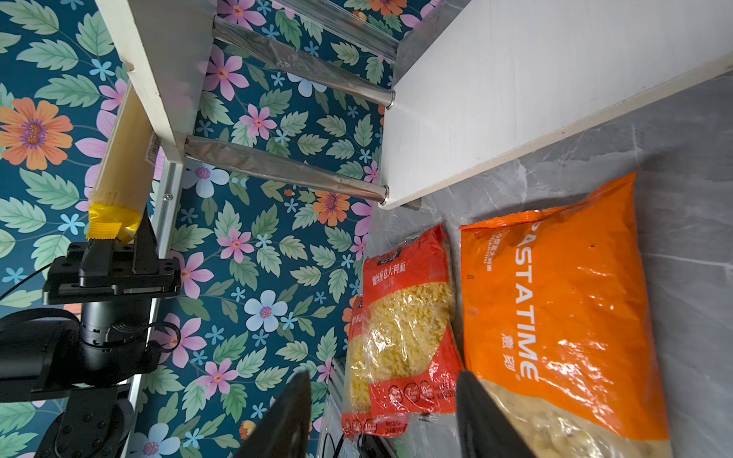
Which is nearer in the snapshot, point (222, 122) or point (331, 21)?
point (222, 122)

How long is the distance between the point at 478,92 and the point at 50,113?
65.9 cm

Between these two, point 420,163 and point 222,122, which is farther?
point 222,122

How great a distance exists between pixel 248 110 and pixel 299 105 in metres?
0.108

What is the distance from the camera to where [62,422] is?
0.286 metres

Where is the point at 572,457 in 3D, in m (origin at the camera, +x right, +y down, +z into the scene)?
(0.149, 0.155, 0.202)

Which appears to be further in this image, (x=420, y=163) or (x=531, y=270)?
(x=420, y=163)

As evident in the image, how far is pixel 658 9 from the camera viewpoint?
6.33 inches

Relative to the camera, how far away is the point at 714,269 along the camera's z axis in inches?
6.64

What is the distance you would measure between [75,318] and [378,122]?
2.090 ft

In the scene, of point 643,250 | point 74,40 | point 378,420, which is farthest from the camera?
point 74,40

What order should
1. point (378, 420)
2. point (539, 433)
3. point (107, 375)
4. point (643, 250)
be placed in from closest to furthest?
point (643, 250)
point (539, 433)
point (107, 375)
point (378, 420)

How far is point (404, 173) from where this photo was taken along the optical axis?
407 mm

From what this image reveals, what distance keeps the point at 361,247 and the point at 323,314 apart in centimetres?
17.8

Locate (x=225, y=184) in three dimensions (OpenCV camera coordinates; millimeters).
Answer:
(-286, -86, 599)

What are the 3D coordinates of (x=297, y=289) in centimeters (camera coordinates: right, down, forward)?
(-15.7, 13.1, 67.6)

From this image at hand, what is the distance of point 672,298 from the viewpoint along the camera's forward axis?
0.185 metres

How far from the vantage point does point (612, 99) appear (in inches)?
7.01

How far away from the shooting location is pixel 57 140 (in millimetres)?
491

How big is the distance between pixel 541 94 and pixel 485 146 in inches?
2.41

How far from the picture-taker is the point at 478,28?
30.9 cm

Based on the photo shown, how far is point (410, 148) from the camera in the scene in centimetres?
40.3

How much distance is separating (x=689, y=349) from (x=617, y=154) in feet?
0.464
